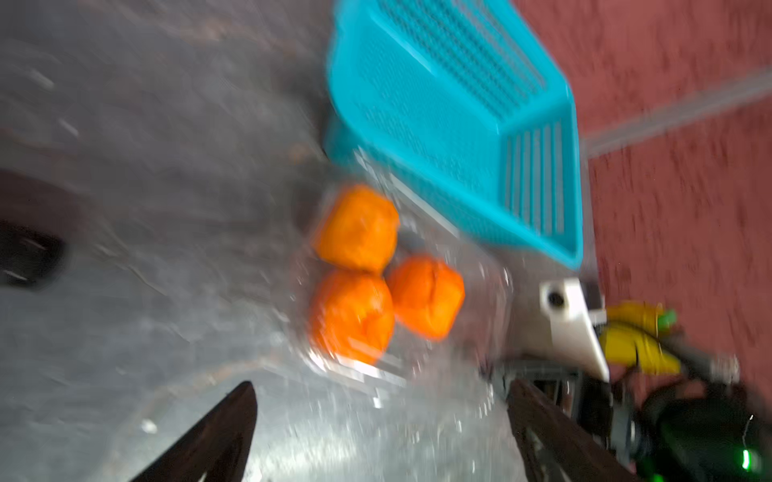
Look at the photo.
to reach the lumpy orange fruit @ (355, 242) do the jaws go right?

no

How far does the hand have to reach forward to get level with the teal basket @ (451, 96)? Answer in millimeters. Digits only.

379

depth of the lumpy orange fruit @ (355, 242)
Answer in millimeters. Digits only.

212

